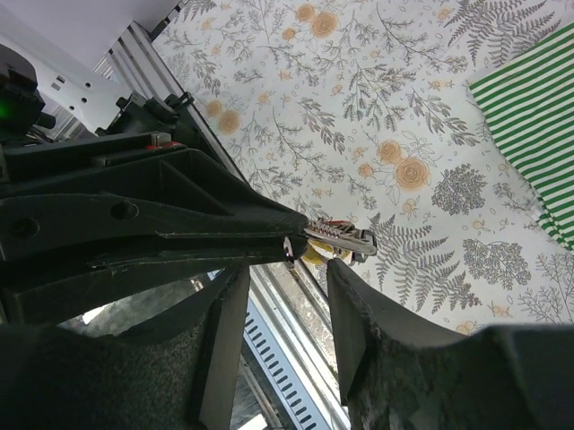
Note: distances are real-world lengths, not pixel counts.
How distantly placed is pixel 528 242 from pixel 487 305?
0.082 m

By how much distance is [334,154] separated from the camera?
482mm

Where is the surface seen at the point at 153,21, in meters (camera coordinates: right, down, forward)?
(-0.268, -0.388, 0.684)

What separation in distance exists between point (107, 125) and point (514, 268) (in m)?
0.505

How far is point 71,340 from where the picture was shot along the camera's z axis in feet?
0.112

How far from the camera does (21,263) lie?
13.3 cm

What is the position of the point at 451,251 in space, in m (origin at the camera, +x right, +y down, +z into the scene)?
(0.190, 0.038, 0.411)

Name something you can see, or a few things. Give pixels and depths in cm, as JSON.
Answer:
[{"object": "metal rail", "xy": [270, 340], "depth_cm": 48.2}]

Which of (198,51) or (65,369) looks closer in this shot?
(65,369)

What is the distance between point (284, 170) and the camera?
1.666 feet

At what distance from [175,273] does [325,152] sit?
0.364 metres

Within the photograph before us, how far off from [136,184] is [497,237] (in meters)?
0.385

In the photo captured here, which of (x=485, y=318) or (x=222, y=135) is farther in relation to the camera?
(x=222, y=135)

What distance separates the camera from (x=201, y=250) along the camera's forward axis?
158mm

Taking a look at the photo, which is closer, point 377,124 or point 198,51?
point 377,124

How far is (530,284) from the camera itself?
37.6cm

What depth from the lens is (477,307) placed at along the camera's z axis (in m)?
0.393

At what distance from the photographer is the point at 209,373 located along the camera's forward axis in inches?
2.90
